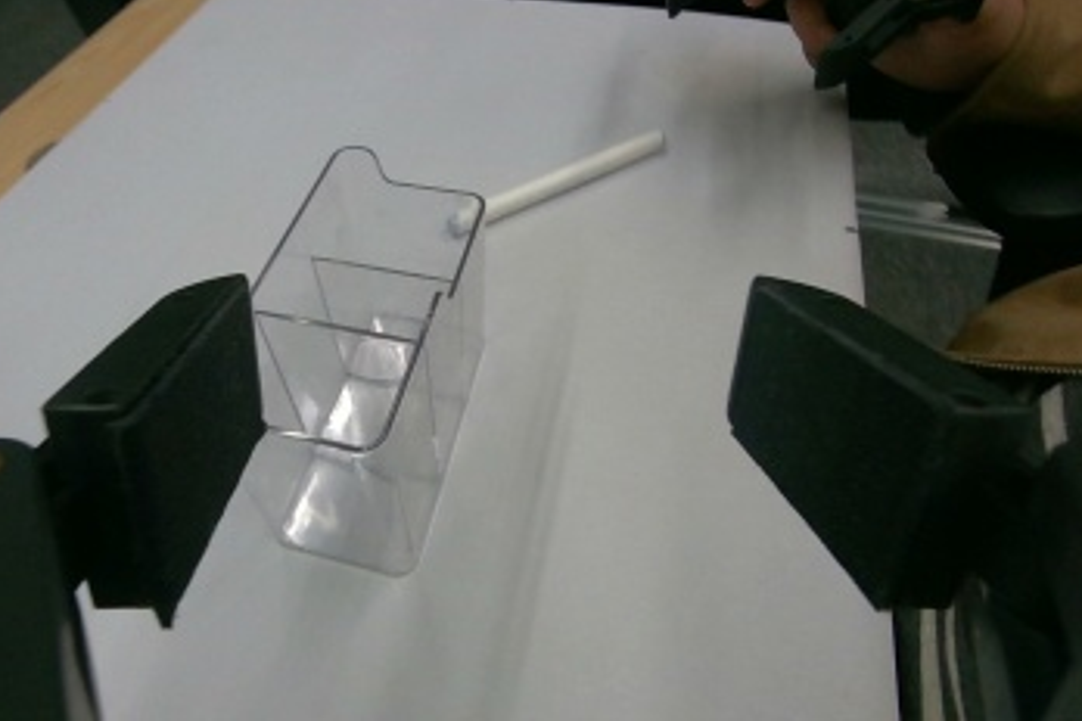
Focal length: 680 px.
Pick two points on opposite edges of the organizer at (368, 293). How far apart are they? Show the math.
Actual size ≈ 15.3 cm
Opposite edges: (302, 549), (406, 185)
Apparent size = √((406 − 302)² + (549 − 185)²) = 379 px
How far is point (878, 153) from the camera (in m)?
1.321
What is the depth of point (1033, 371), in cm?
29.8
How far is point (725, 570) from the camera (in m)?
0.260
